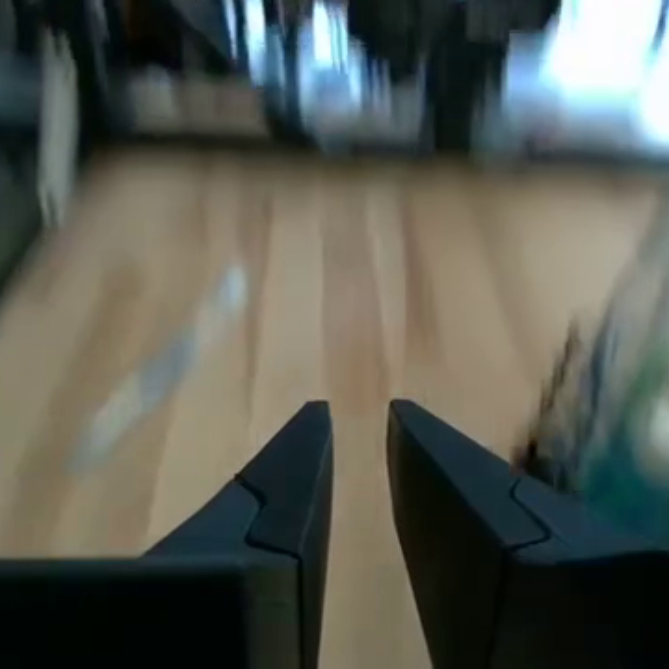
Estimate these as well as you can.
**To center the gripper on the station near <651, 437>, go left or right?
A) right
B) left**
A

